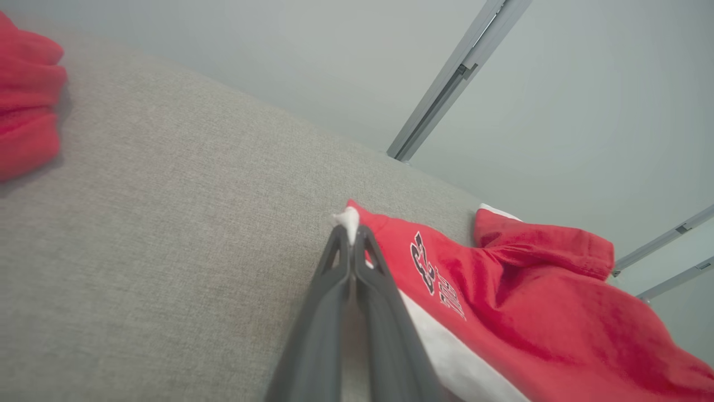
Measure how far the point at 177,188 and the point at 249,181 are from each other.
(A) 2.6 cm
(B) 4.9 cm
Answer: (B)
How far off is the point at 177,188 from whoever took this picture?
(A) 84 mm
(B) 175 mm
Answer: (B)
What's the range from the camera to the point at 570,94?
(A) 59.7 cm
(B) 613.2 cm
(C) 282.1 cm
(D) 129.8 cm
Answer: (A)
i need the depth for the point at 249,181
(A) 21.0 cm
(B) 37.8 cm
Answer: (A)
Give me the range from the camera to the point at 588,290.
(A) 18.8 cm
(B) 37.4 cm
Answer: (A)
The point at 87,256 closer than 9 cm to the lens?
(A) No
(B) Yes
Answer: (A)
